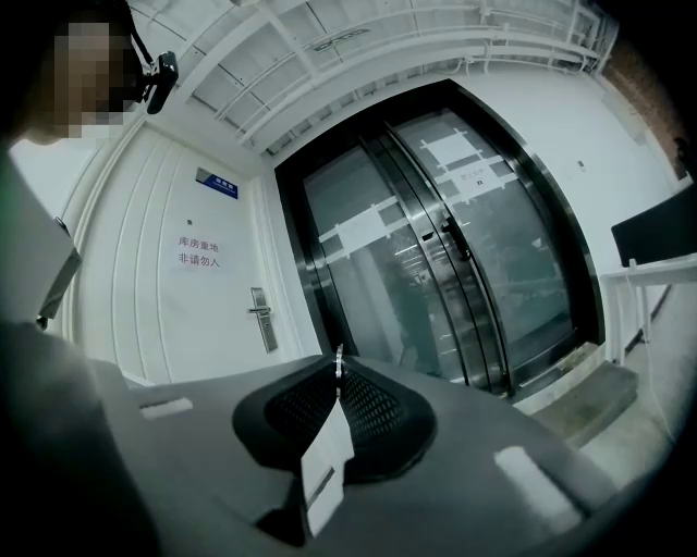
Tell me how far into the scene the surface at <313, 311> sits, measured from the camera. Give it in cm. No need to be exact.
104
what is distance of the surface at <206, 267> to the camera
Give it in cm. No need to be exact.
57
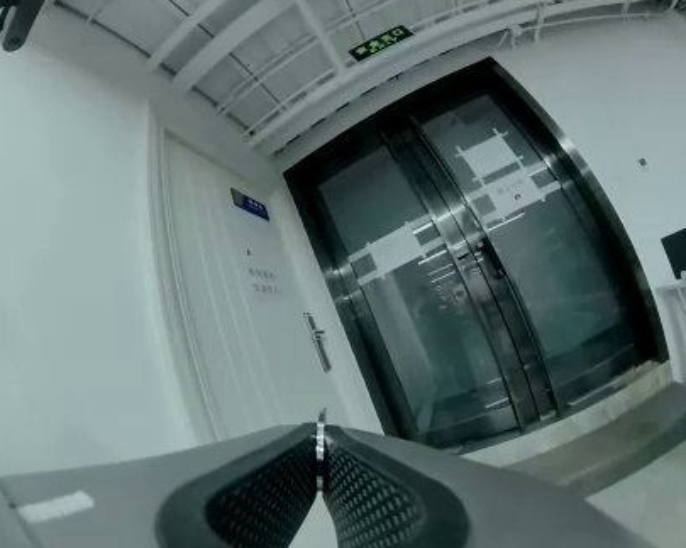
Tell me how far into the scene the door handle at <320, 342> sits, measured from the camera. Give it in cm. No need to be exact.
130
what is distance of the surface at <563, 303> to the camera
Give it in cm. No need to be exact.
123
